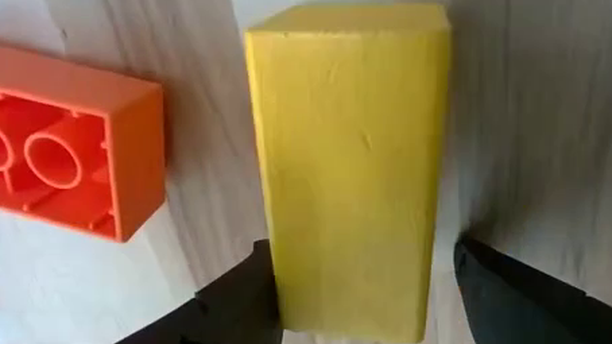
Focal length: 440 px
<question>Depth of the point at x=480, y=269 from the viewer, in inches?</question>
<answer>3.5</answer>
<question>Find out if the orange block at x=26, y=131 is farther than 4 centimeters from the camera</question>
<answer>yes</answer>
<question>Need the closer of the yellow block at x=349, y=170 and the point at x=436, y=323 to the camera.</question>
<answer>yellow block at x=349, y=170</answer>
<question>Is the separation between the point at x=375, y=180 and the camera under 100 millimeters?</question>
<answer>yes</answer>
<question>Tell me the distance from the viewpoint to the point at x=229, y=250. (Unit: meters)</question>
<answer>0.121</answer>
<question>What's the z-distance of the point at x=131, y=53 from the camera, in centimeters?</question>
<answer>10.0</answer>
